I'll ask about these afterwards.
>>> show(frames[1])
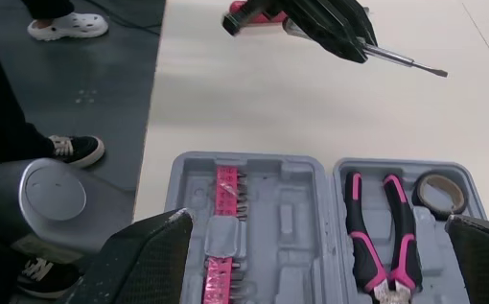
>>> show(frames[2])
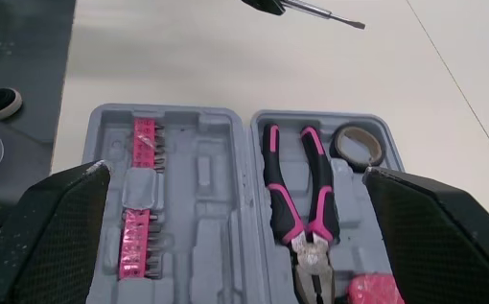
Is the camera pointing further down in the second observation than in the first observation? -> Yes
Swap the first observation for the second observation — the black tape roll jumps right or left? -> Left
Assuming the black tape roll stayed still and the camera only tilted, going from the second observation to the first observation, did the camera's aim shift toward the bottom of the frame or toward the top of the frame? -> Toward the top of the frame
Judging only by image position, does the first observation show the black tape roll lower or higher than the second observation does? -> Lower
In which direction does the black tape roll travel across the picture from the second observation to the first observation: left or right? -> Right
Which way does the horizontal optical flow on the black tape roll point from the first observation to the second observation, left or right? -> Left
